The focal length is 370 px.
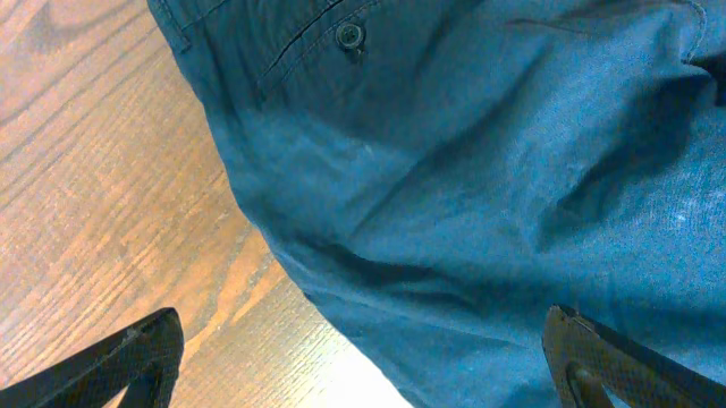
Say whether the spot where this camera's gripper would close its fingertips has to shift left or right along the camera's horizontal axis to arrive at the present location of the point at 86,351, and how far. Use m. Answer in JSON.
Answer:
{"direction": "left", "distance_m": 0.053}

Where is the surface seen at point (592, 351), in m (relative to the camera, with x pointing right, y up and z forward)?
(0.048, -0.031, 0.075)

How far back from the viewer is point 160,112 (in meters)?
0.281

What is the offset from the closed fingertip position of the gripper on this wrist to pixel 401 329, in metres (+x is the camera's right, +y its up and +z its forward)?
(0.025, -0.042, 0.128)

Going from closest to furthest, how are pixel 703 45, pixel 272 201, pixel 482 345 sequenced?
pixel 703 45 → pixel 482 345 → pixel 272 201

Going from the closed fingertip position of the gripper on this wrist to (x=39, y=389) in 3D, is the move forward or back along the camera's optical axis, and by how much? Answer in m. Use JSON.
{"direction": "back", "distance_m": 0.035}

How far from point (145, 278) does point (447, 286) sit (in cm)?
23.0

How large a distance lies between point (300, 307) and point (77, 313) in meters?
0.180

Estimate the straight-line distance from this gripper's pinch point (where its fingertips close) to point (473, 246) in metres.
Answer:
0.115

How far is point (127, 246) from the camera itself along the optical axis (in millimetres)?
285

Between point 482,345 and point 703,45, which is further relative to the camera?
point 482,345

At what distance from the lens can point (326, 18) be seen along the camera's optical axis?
20.5cm

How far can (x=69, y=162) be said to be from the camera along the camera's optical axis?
11.33 inches

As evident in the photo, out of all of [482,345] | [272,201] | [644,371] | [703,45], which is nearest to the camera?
[644,371]

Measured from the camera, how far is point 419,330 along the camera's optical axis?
0.219 m

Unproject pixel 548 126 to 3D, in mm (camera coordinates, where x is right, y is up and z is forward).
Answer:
(85, 34, 165)

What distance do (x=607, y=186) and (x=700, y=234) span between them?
0.037 meters

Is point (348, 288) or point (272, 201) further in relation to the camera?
point (272, 201)

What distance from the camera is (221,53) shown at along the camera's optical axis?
0.241 meters

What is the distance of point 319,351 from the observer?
27.1 centimetres

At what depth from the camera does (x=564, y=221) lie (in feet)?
0.547

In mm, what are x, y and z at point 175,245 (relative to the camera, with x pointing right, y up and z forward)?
(-141, -33, 281)

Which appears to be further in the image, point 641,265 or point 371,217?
point 371,217

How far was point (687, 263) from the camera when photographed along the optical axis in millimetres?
153

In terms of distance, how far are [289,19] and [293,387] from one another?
9.94 inches

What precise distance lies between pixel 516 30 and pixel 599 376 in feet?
0.490

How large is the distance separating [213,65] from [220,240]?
0.411 ft
